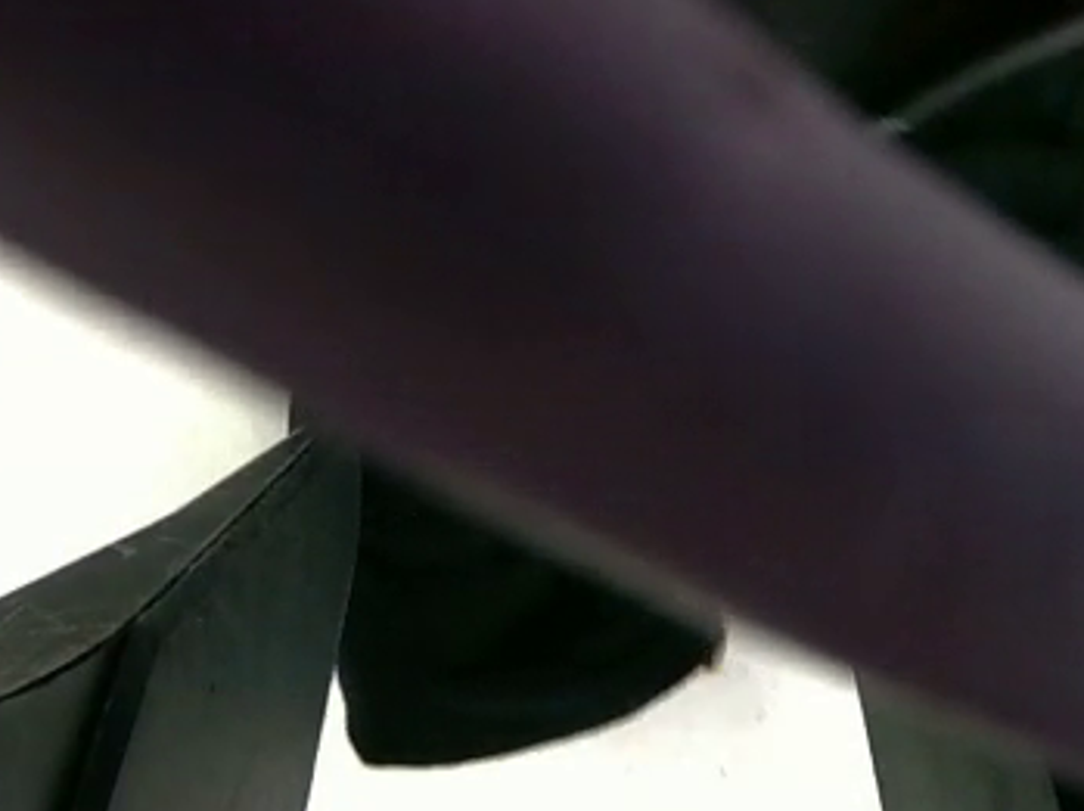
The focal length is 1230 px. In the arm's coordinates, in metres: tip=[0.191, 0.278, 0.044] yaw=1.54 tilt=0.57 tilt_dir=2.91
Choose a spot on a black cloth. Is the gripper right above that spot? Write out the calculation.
Black cloth: at (486, 647)
Where the gripper would land: (539, 305)
Gap right in the picture ≈ -0.011 m
Gap up in the picture ≈ -0.032 m
Picture right, in the arm's axes = (cos(yaw), sin(yaw)) = (cos(1.54), sin(1.54)) = (0.031, 1.000)
Picture up, in the arm's axes = (-sin(yaw), cos(yaw)) = (-1.000, 0.031)
Move = gap right × picture right + gap up × picture up = -0.011 × (0.031, 1.000) + (-0.032) × (-1.000, 0.031) = (0.032, -0.012) m
Goal = tip + move = (0.191, 0.278) + (0.032, -0.012) = (0.223, 0.266) m
Length of the move = √(0.032² + (-0.012)²) = 0.034 m
Lined up (within 0.02 m)? 0.034 ≥ 0.02, so no
